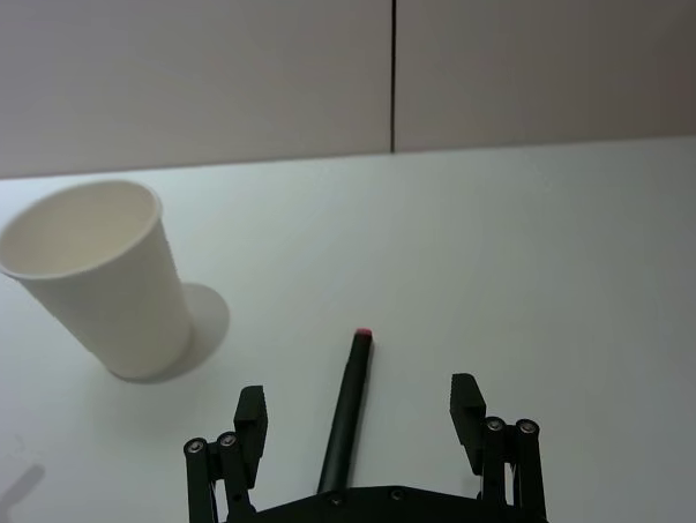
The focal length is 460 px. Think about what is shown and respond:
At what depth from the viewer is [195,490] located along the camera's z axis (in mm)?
134

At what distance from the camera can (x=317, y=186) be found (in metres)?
0.455

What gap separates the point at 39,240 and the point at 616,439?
0.365m

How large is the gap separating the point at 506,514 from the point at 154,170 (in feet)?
1.616

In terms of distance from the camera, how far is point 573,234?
1.267 feet

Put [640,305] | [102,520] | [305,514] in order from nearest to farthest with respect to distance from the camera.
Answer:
[305,514], [102,520], [640,305]

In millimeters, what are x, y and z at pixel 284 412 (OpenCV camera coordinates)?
(-41, 97, 291)

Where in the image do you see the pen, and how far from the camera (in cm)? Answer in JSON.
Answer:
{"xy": [350, 388], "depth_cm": 28.6}

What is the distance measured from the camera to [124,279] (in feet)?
0.802

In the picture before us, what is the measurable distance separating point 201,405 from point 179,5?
0.332 meters

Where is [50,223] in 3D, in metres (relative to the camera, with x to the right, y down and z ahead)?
(-0.180, -0.023, 0.273)

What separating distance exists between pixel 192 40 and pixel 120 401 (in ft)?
1.022

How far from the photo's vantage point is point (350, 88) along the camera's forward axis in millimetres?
439

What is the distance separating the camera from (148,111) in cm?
45.5

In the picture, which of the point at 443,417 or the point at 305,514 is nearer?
the point at 305,514

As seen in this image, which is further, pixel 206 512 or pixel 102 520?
pixel 102 520

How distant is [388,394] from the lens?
0.973ft

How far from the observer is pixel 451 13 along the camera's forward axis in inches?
15.45
